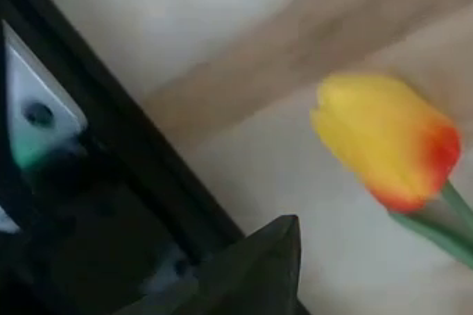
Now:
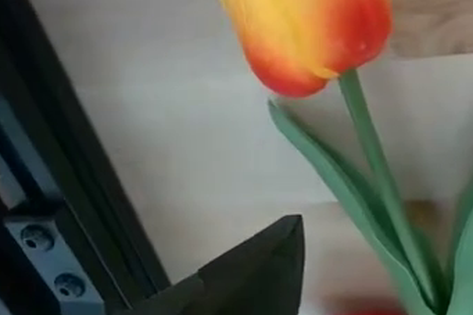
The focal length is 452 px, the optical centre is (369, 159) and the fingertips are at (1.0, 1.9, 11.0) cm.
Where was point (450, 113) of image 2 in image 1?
out of view
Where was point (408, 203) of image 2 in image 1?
out of view
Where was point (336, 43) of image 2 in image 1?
[430, 172]
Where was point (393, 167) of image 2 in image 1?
out of view
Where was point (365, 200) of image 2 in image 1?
out of view
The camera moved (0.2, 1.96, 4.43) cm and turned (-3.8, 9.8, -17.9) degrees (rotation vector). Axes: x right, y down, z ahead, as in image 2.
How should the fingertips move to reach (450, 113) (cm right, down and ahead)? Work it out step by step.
Same point in image 1: out of view, so can't triangulate
Estimated depth ≈ 12.4 cm
Right of the camera = (x - centre x) × depth / focal length = (450 - 369) × 12.4 / 452 = 2.2 cm
Down from the camera = (y - centre y) × depth / focal length = (113 - 159) × 12.4 / 452 = -1.3 cm
Offset = (right, down, depth) - fingertips = (2.2, -1.3, 12.4) - (1.0, 1.9, 11.0) = (1.2, -3.2, 1.4) cm
Would closing now pinch that exact spot? no
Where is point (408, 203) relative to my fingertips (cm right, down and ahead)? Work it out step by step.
Same point in image 1: out of view, so can't triangulate
Estimated depth ≈ 14.2 cm
Right of the camera = (x - centre x) × depth / focal length = (408 - 369) × 14.2 / 452 = 1.2 cm
Down from the camera = (y - centre y) × depth / focal length = (203 - 159) × 14.2 / 452 = 1.4 cm
Offset = (right, down, depth) - fingertips = (1.2, 1.4, 14.2) - (1.0, 1.9, 11.0) = (0.2, -0.5, 3.2) cm
Would closing now pinch that exact spot? no
